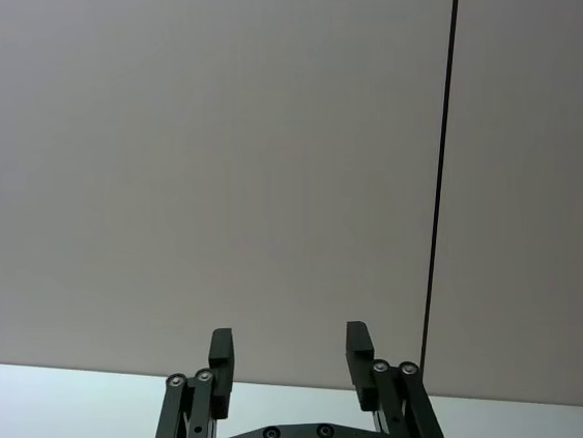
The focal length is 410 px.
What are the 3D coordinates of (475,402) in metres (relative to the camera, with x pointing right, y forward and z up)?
(0.205, 0.455, -0.204)

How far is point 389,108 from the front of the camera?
36.2 cm

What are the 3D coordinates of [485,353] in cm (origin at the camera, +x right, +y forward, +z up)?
(20.5, 43.4, -14.3)

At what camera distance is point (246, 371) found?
489 mm

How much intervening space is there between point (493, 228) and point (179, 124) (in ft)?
1.033

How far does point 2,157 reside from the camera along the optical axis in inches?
17.14

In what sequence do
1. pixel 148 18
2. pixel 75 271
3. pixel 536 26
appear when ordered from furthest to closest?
pixel 75 271
pixel 148 18
pixel 536 26

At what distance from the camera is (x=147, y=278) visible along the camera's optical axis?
0.463m

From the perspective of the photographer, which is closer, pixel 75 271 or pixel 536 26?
pixel 536 26

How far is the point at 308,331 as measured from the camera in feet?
1.499

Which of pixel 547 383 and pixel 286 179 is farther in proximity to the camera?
pixel 547 383

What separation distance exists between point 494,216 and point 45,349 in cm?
56.0

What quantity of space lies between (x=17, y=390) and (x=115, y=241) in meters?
0.233

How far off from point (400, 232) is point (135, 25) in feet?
1.035

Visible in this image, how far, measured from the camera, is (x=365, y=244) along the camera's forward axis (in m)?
0.410

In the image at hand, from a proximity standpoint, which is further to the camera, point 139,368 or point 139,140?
point 139,368

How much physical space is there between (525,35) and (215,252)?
342mm

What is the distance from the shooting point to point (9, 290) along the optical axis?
49.9cm

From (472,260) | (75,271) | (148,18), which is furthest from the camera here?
(75,271)

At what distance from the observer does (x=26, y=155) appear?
0.431 m

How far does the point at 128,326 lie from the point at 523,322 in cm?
44.1

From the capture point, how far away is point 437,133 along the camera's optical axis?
0.363m

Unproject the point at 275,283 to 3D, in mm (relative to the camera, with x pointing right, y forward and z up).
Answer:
(-17, 441, -69)
